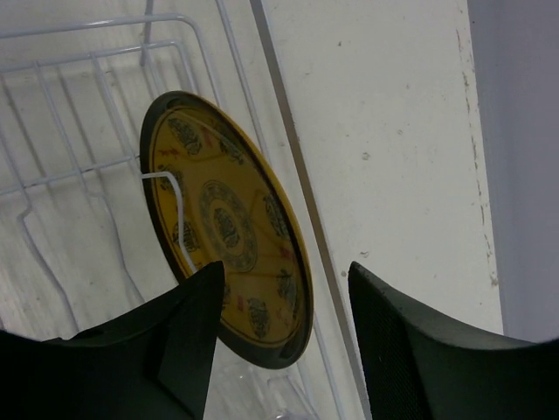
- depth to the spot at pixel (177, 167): 19.6 centimetres
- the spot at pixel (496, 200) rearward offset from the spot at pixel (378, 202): 7.4 centimetres
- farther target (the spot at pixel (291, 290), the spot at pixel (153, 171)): the spot at pixel (153, 171)
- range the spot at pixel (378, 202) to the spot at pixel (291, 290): 19.2 centimetres
